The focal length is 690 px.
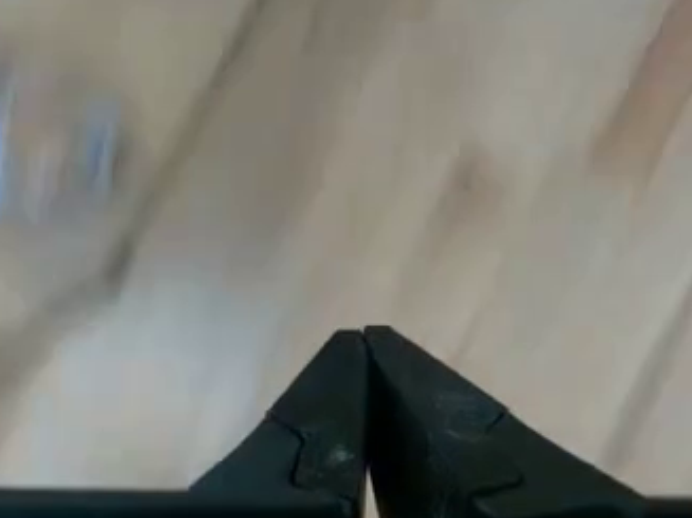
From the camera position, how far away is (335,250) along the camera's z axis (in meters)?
0.33

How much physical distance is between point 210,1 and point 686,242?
0.825 feet

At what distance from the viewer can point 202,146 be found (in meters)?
0.32

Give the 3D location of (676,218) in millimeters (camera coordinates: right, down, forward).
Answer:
(159, -20, 344)

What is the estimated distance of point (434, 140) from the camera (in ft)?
1.08

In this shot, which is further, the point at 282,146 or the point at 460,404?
the point at 282,146

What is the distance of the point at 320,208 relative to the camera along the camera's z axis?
1.073ft

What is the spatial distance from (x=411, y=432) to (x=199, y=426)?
27.7cm

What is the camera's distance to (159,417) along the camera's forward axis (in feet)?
1.09

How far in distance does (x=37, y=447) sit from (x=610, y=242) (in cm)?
29.7

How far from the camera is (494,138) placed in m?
0.33

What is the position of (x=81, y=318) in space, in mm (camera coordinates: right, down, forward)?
(-128, 28, 321)

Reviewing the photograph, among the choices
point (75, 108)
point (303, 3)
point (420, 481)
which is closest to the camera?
point (420, 481)

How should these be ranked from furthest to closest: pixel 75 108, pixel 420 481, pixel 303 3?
pixel 303 3 > pixel 75 108 > pixel 420 481

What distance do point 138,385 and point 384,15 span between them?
0.21m

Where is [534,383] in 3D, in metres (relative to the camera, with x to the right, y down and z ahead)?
(0.092, 0.061, 0.346)

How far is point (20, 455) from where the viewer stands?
0.33m

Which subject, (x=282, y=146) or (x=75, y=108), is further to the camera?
(x=282, y=146)

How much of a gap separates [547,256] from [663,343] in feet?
0.24

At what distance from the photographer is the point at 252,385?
33.4 cm

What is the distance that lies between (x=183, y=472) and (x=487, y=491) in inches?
11.94

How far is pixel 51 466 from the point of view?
1.079ft
